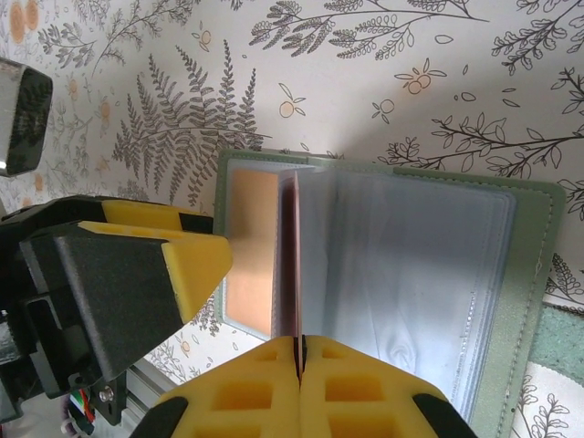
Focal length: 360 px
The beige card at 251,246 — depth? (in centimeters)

19.0 centimeters

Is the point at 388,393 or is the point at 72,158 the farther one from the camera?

the point at 72,158

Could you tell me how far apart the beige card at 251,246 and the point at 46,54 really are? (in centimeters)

30.1 centimeters

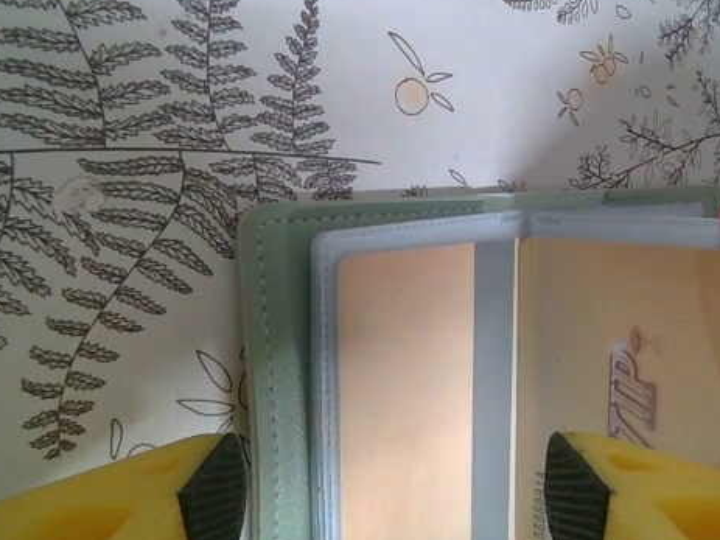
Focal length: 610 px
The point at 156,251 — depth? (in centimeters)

10.5 centimeters

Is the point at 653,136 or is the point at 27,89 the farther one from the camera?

the point at 653,136

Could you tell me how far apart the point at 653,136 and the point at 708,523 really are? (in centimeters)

13.2 centimeters

